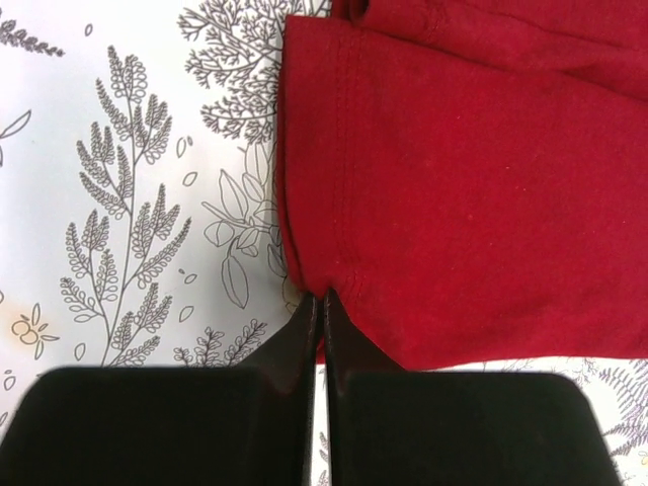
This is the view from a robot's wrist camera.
What's the depth to point 633,31? I need it in millimeters. Number only.

148

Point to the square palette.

Not in this picture

Where in the image do you see the maroon t-shirt, and how far from the camera (in millimeters)?

486,182, 156 mm

